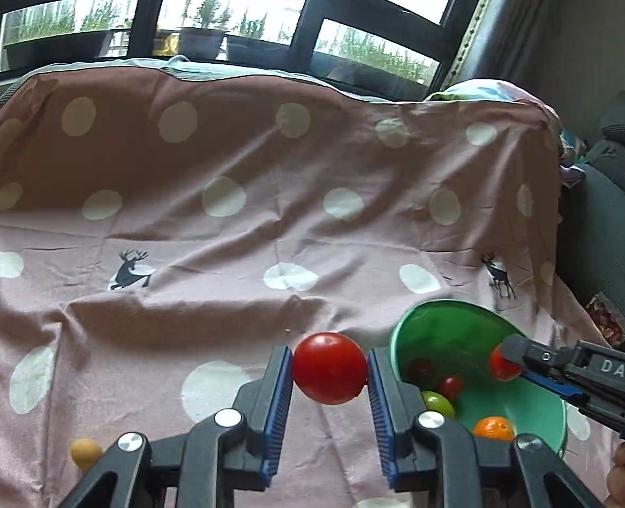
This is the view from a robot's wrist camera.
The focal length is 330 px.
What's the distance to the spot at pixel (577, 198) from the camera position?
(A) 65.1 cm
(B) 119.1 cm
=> A
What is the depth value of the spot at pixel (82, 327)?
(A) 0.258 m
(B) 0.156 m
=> A
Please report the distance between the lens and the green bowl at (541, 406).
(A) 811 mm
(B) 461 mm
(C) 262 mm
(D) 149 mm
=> C
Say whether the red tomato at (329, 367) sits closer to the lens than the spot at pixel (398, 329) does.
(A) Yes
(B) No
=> A
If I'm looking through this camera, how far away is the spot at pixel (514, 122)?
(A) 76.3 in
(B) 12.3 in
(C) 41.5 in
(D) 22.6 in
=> D
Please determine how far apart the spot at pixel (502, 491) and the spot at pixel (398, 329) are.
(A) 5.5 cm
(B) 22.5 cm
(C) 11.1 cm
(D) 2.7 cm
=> B
